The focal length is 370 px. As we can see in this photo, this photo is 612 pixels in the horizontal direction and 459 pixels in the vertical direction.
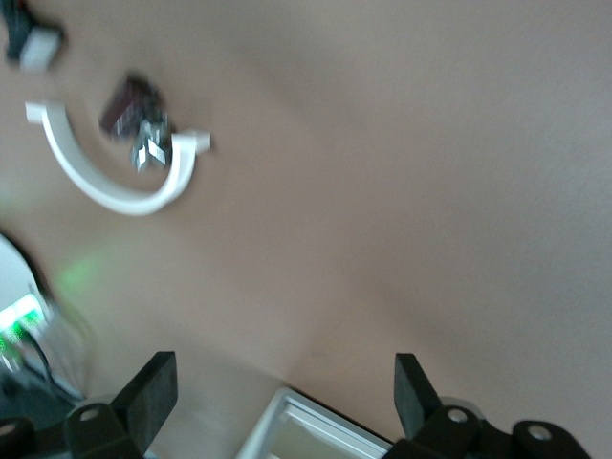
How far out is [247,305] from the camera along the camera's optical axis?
43.3cm

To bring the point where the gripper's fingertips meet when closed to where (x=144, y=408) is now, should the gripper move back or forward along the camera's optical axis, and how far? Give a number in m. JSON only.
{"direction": "back", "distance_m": 0.042}

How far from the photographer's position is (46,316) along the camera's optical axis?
0.56 m

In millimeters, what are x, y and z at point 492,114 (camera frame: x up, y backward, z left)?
(86, -264, -132)

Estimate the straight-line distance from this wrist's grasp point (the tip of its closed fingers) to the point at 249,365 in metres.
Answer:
0.35

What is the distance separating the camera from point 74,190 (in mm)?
431

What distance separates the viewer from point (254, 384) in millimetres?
502

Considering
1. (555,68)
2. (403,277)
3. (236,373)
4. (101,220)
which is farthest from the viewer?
(236,373)

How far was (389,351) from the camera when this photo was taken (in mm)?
401

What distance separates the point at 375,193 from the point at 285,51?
135 mm

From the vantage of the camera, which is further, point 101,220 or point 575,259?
point 101,220

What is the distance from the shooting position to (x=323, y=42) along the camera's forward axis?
0.904 feet

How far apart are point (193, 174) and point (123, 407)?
11.17 inches

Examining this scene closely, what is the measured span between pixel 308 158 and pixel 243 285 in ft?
0.57

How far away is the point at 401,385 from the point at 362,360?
11.58 inches

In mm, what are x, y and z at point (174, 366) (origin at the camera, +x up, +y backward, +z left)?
(-55, -152, 55)

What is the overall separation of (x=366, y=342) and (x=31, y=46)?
0.43 m

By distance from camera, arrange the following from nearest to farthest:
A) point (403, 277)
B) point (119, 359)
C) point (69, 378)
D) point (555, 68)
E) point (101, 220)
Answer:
point (555, 68) < point (403, 277) < point (101, 220) < point (119, 359) < point (69, 378)

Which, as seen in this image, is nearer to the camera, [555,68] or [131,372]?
[555,68]

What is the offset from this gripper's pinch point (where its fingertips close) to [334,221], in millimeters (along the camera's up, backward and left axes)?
(74, -181, -34)

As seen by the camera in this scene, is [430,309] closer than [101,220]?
Yes

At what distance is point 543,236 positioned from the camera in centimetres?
29.4

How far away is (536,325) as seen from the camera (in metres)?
0.33

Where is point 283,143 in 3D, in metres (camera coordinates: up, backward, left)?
(0.078, -0.324, 0.022)

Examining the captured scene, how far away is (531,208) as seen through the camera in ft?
0.94

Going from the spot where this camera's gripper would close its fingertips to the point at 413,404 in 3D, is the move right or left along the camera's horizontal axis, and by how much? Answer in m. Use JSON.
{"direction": "right", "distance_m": 0.045}

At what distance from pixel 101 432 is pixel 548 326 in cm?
35.7
